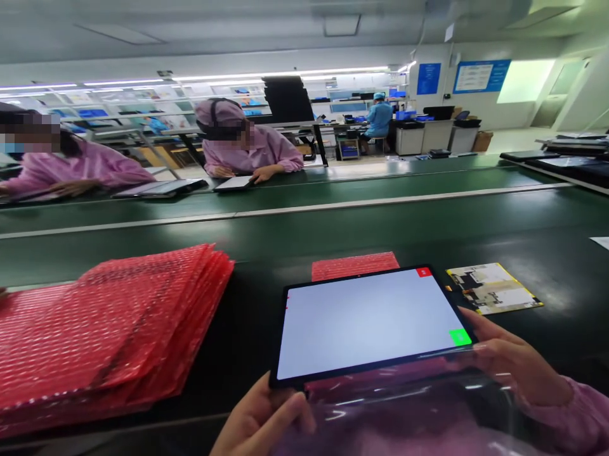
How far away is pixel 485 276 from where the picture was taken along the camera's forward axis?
1.107ft

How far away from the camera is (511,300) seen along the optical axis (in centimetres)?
28.1

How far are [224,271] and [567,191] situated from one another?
51.91 inches

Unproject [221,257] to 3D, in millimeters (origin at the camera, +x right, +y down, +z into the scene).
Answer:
(-168, 85, 511)

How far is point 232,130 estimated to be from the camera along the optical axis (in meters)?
1.158

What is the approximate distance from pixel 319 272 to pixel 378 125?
3.895m

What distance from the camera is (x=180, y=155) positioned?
4844 millimetres

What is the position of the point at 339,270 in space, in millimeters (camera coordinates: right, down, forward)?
(79, 128, 459)

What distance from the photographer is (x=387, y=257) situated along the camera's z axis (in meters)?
0.452

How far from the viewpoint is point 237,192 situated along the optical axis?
116.2cm

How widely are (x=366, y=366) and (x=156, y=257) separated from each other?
46.5 centimetres

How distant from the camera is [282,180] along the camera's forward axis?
4.095 ft

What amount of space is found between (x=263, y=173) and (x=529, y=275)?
5.434 ft

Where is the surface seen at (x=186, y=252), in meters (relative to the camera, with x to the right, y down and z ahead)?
(-0.223, 0.064, 0.496)

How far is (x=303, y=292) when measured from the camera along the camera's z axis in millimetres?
327

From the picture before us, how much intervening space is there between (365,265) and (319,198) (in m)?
1.261

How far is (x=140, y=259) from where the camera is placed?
1.682ft
